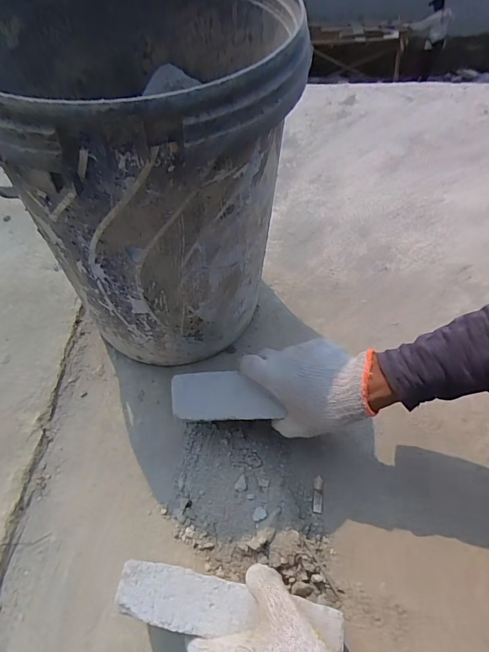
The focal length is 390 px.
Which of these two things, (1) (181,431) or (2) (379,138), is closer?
(1) (181,431)

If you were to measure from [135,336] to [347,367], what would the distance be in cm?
26.6

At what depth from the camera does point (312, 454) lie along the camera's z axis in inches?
19.77

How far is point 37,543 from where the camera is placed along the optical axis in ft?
1.465

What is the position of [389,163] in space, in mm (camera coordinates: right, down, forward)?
(285, -322, 801)

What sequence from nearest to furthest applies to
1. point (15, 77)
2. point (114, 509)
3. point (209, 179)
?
point (209, 179)
point (15, 77)
point (114, 509)

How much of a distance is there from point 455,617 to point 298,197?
25.84 inches

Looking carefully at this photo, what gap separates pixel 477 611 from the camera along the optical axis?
415 mm

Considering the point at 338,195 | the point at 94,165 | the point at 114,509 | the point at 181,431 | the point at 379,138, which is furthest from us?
the point at 379,138

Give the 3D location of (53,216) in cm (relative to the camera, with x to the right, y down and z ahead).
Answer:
(-16.9, -9.7, 34.3)

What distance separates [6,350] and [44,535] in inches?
10.58

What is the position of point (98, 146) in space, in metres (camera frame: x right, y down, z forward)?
(-0.101, -0.124, 0.270)

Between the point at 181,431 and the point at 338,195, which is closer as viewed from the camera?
the point at 181,431

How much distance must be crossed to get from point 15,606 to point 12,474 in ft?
0.460

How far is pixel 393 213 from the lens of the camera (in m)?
0.726

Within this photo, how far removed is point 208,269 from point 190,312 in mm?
69

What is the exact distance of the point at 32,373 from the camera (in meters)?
0.550

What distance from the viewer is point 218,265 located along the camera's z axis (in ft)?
1.365

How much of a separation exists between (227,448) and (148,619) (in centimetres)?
20.3

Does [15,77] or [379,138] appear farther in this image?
[379,138]

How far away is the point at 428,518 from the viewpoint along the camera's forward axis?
0.465 meters

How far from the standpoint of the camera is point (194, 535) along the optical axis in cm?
45.0

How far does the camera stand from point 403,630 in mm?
408
